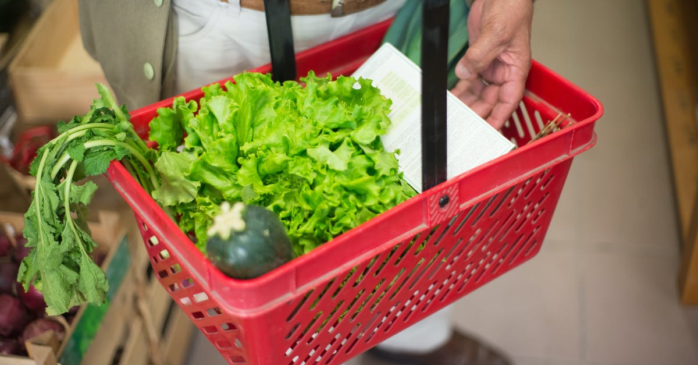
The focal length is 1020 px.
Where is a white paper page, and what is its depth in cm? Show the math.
Location: (408, 119)
Edge pixels: (365, 63), (481, 163)
Size in pixels = √((481 - 365)² + (163 - 63)²) = 153 px
Physical size ≈ 17.3 cm
Distance = focal length · physical size / size in pixels = 1020 · 17.3 / 153 = 115.3 cm
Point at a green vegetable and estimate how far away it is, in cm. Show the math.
Location: (280, 156)
Edge pixels: (160, 149), (395, 158)
Size in pixels = √((395 - 160)² + (158 - 149)²) = 235 px
Physical size ≈ 24.8 cm
Distance = focal length · physical size / size in pixels = 1020 · 24.8 / 235 = 107.6 cm
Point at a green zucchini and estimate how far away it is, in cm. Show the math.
Location: (247, 241)
Edge pixels: (208, 233), (292, 250)
Size in pixels = √((292 - 208)² + (250 - 233)²) = 86 px
Physical size ≈ 8.0 cm
Distance = focal length · physical size / size in pixels = 1020 · 8.0 / 86 = 94.9 cm
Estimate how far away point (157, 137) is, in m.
1.110
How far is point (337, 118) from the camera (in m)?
1.087
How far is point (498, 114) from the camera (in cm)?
119.9
